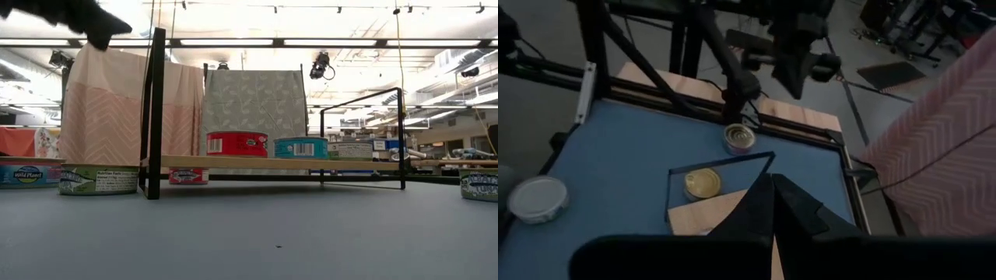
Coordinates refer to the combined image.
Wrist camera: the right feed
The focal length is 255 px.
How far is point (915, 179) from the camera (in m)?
1.77
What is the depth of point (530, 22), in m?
2.00
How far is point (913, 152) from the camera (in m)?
1.73
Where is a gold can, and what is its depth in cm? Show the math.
Pixel: (702, 184)
Edges: (684, 186), (720, 181)
Apparent size = √((720 - 684)² + (186 - 181)²) = 36 px
Physical size ≈ 8.1 cm
Distance from the camera = focal length × physical size / apparent size = 255 × 8.1 / 36 = 57.4 cm
